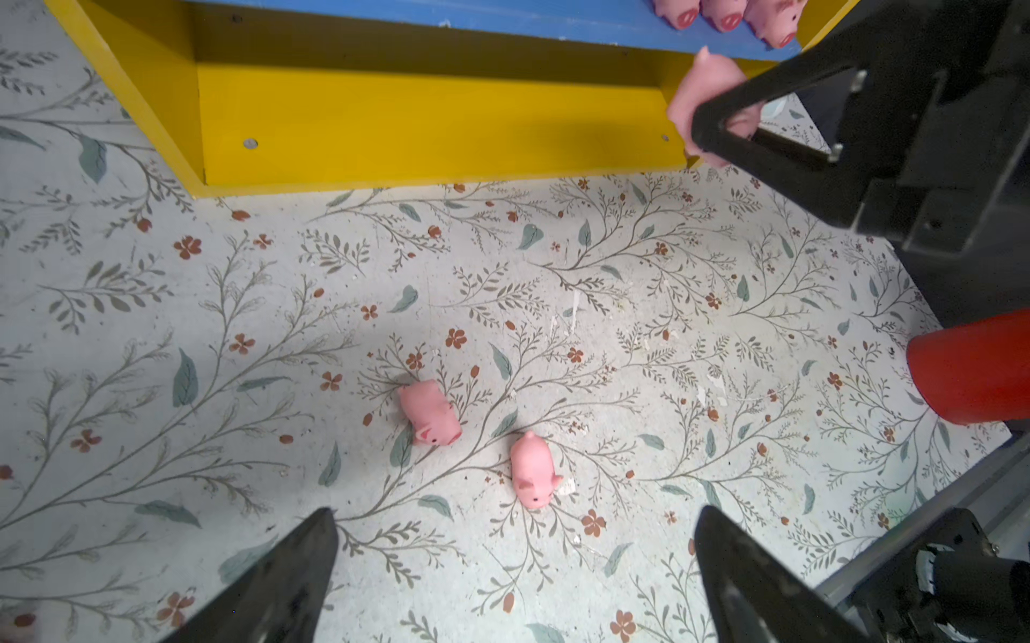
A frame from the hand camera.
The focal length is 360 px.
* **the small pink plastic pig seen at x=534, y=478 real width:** 3 cm
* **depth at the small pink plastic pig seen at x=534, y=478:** 25 cm
